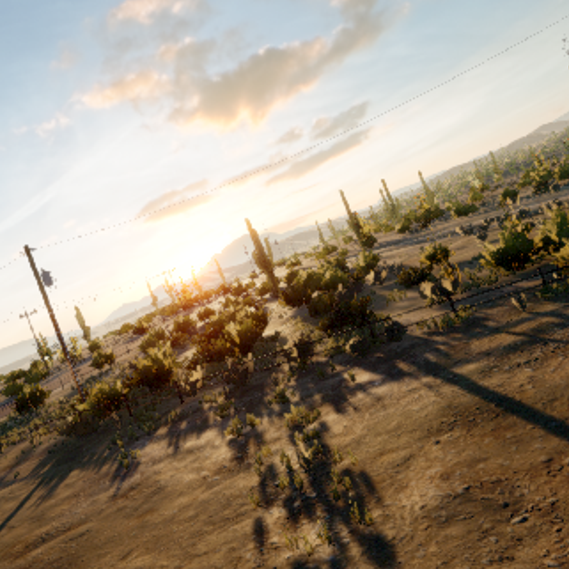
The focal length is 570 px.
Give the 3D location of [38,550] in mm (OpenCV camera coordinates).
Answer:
(-5353, 5737, 11894)

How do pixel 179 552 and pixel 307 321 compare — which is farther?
pixel 307 321

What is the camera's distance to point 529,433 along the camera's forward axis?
9.56 m

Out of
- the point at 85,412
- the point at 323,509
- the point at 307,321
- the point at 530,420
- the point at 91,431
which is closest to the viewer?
the point at 323,509

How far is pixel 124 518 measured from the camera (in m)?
12.1

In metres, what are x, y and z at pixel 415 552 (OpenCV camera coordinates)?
(1.57, 3.31, 7.36)

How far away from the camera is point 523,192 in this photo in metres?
80.0

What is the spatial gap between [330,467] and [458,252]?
94.2 ft

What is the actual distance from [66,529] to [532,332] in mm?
12070

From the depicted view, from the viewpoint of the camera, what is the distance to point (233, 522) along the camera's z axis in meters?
10.1

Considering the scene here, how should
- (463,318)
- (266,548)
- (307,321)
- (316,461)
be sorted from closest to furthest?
(266,548)
(316,461)
(463,318)
(307,321)

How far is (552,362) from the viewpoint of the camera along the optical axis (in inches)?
487

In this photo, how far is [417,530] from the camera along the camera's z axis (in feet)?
25.5

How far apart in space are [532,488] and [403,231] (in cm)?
7413

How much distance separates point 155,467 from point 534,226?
28.1 m

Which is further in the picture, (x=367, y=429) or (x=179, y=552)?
(x=367, y=429)

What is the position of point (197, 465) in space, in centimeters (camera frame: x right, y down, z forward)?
(-220, 443, 1387)

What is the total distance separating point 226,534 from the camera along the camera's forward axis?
9.66 meters

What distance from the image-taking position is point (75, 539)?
1178cm

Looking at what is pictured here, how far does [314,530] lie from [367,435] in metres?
3.51

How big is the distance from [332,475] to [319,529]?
186 centimetres

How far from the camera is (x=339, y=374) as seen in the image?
58.0ft

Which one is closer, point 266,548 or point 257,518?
point 266,548
